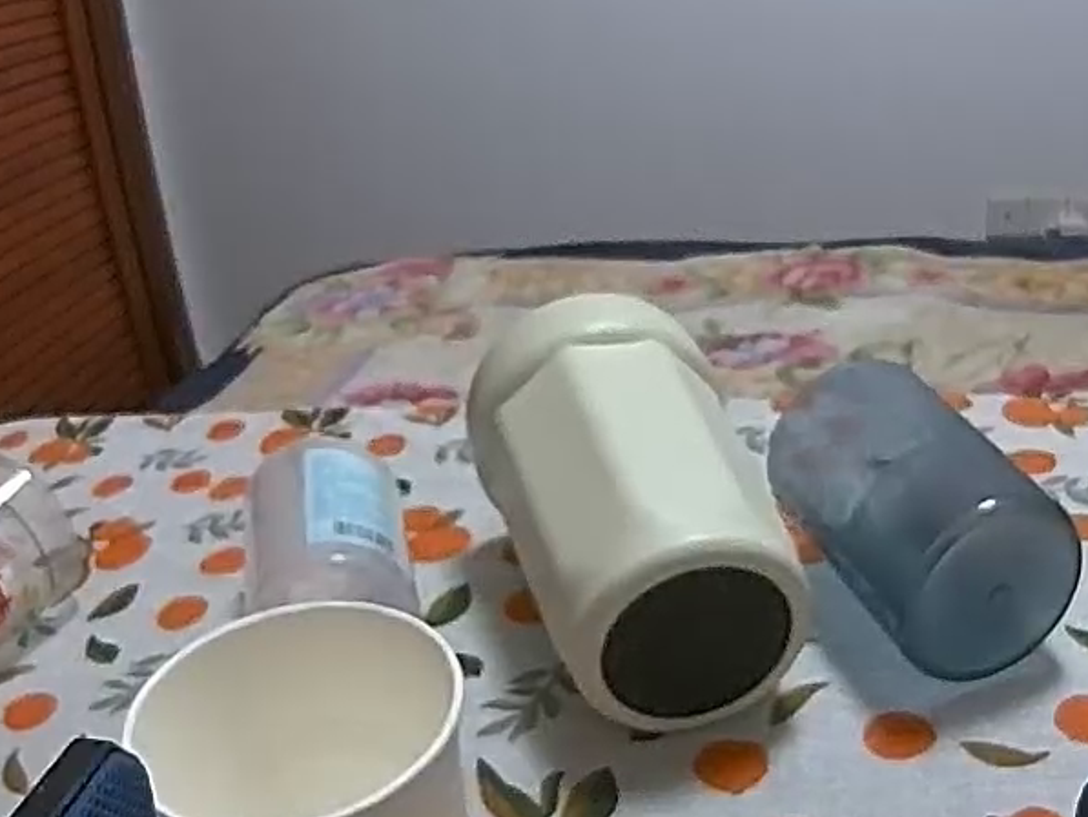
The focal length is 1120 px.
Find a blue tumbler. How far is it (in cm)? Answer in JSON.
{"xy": [923, 517], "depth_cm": 31.1}
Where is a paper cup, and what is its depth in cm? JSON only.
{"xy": [296, 748], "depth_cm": 23.3}
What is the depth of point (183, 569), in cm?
42.1
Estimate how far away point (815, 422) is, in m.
0.36
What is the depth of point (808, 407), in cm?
36.8
